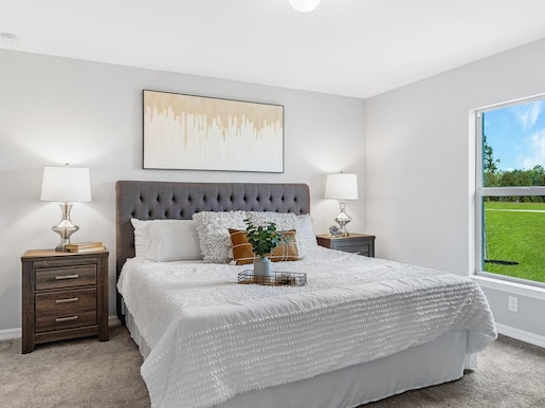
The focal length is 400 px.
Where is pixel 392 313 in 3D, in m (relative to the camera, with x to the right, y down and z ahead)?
(0.67, 0.61, 2.22)

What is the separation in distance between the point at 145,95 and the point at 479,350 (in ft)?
11.4

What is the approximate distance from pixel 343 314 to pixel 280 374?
17.5 inches

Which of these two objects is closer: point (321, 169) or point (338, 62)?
point (338, 62)

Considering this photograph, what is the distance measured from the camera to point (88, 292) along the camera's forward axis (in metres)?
3.20

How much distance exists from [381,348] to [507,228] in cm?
224

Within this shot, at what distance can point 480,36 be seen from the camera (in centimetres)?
312

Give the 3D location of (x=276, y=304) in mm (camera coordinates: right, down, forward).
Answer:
(21, 491, 1934)

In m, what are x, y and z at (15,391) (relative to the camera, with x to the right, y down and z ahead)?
(-1.56, 1.14, 2.41)

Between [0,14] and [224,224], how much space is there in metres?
2.20

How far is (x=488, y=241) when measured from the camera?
3839 millimetres

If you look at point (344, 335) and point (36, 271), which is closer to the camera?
point (344, 335)

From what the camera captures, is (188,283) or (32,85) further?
(32,85)

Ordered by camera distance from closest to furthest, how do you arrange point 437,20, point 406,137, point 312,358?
point 312,358 → point 437,20 → point 406,137

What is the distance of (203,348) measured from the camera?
172 cm

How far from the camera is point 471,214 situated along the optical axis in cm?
384

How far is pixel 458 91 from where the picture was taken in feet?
12.8

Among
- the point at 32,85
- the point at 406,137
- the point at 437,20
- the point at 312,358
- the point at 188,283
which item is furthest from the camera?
the point at 406,137

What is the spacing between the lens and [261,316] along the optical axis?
6.12 ft

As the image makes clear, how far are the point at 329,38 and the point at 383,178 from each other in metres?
2.16

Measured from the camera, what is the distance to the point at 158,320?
2.06 m

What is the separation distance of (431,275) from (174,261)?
1942 mm

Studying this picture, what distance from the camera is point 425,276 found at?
2529mm
